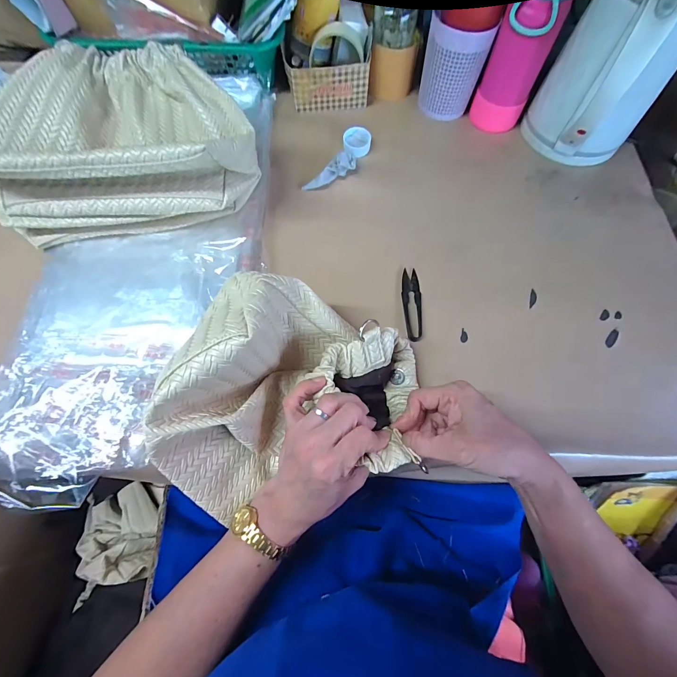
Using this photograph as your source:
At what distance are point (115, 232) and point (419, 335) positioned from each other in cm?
40.7

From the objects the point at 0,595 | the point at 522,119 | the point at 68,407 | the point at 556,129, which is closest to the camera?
the point at 68,407

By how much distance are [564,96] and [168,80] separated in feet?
1.731

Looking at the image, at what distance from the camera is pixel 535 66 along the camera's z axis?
0.462 metres

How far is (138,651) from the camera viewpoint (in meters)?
0.260

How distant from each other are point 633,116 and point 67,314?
2.569 feet

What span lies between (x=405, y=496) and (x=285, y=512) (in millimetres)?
179

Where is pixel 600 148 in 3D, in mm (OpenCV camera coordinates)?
(387, -281, 485)

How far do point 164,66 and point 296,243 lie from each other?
260 mm

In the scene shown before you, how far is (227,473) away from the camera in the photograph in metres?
0.309

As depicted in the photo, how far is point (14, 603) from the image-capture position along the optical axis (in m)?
0.693

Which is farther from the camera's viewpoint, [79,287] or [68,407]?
[79,287]

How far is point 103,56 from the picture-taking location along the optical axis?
0.426 metres

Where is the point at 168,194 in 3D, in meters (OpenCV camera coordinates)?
(-0.198, -0.168, 0.390)

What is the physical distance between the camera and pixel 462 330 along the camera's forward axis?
0.400 metres

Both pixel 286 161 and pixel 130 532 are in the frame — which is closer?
pixel 286 161

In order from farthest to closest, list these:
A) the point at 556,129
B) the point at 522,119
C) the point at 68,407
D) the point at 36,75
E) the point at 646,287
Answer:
1. the point at 522,119
2. the point at 556,129
3. the point at 646,287
4. the point at 36,75
5. the point at 68,407

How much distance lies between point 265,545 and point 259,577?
0.027 m

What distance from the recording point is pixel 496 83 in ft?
1.618

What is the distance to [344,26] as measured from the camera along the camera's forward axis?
1.637 ft

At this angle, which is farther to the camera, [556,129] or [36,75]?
[556,129]

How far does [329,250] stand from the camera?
1.454ft

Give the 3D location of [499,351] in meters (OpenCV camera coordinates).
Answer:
(0.193, 0.016, 0.393)
